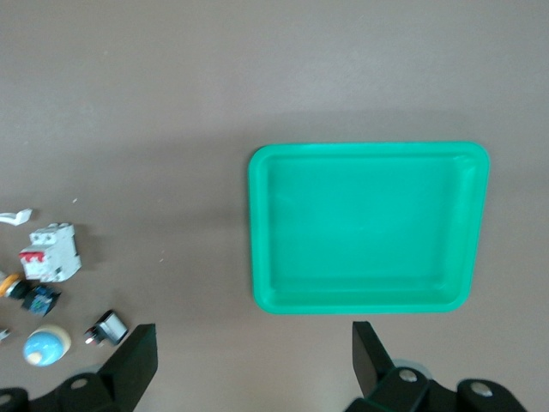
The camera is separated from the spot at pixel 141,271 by 53.5 cm.
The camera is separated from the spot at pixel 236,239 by 51.7 cm.
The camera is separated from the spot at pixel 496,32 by 43.2 cm.
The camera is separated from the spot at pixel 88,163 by 48.8 cm.
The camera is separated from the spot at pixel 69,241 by 50.3 cm.
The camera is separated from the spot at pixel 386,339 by 56.2 cm.
